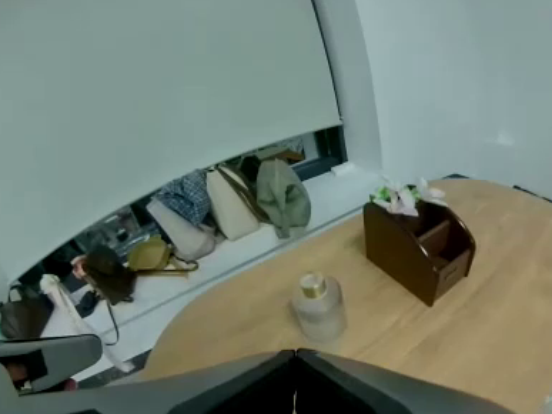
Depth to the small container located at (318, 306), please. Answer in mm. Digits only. 247
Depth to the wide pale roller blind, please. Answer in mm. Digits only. 533
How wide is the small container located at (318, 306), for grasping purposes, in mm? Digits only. 59
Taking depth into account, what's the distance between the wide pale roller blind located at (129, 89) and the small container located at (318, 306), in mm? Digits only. 885
